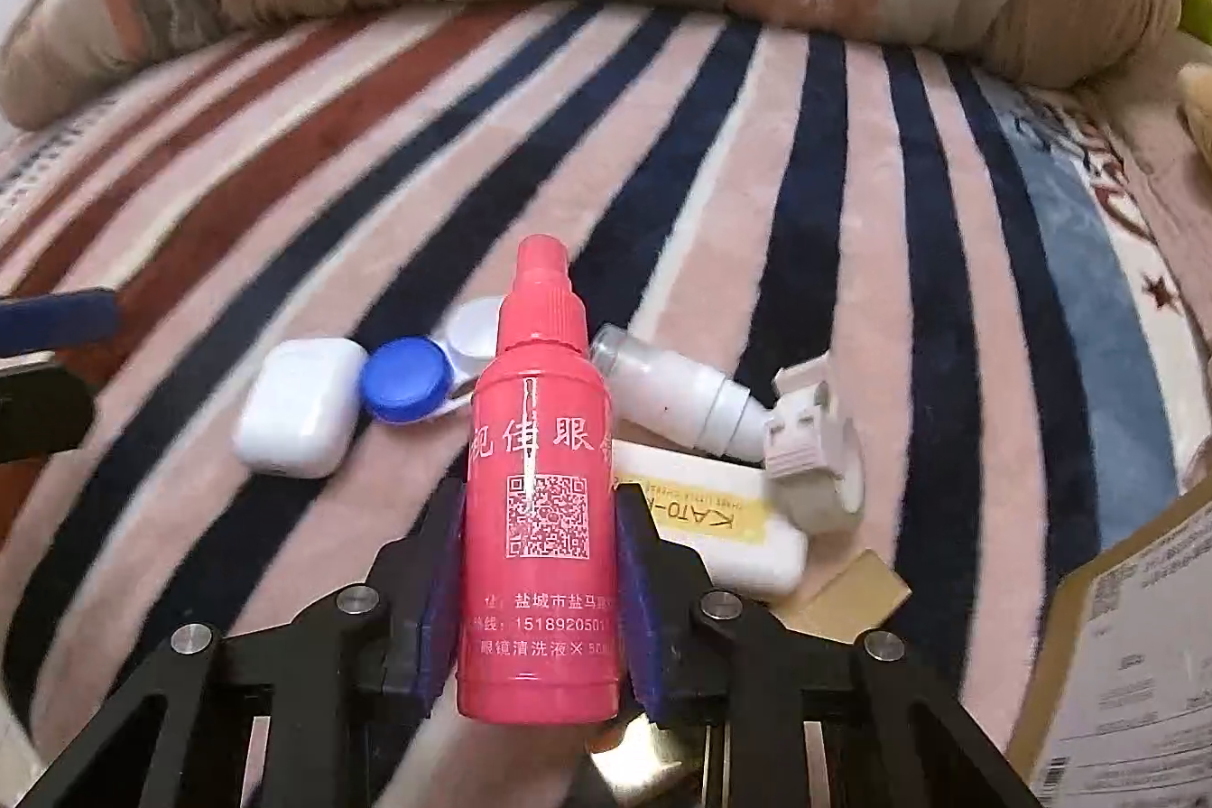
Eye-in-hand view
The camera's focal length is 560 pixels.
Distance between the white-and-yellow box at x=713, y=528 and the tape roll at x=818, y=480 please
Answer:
Approximately 1.2 inches.
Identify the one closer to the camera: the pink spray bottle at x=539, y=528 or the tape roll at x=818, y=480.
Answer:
The pink spray bottle.
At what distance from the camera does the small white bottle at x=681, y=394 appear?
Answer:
Approximately 6.1 inches.
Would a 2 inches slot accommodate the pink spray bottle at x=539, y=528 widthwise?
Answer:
Yes.
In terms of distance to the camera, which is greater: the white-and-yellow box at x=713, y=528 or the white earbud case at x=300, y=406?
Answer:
The white earbud case.
